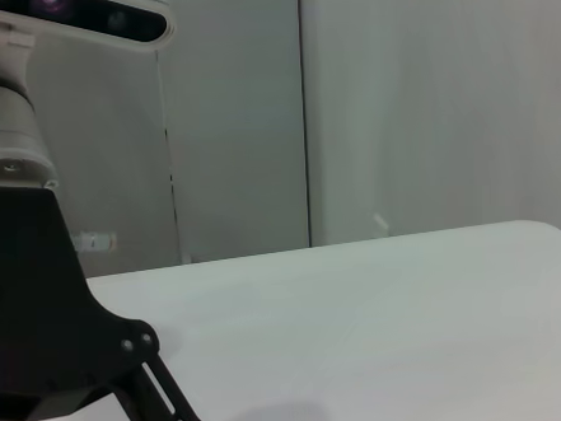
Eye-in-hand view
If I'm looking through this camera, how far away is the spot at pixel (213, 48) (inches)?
~63 in
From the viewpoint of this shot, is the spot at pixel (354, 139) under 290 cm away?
yes
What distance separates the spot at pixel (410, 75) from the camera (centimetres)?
~125 cm
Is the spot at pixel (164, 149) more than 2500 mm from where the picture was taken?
no
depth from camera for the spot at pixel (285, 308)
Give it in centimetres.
~62 cm
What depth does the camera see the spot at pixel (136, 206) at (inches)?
~67 in
